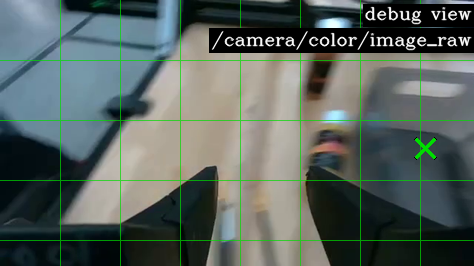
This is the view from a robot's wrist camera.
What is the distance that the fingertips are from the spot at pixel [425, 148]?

10.3 in

